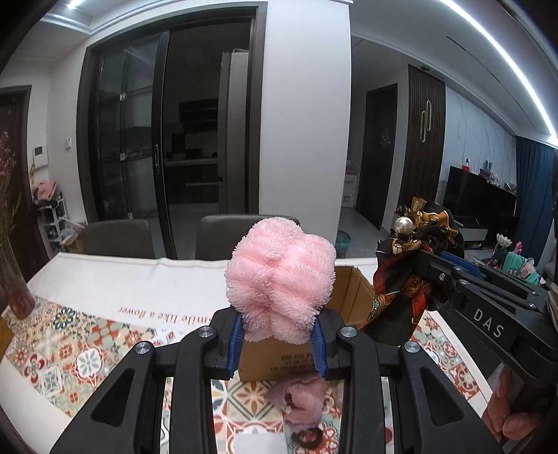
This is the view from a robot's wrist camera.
Does pixel column 441, row 171 appear deeper in the image than pixel column 413, row 345?
A: No
B: Yes
=> B
Where along the depth axis is pixel column 396, row 75, counting from the camera?
A: 189 cm
B: 336 cm
C: 599 cm
=> A
Identify whichever of pixel column 446, row 201 and pixel column 181, row 110 lies farther from the camera.
A: pixel column 181, row 110
B: pixel column 446, row 201
=> A
Judging from the image, how far is pixel column 231, row 133 from pixel column 446, row 201?
A: 193 cm
B: 403 cm
C: 134 cm
D: 279 cm
=> D
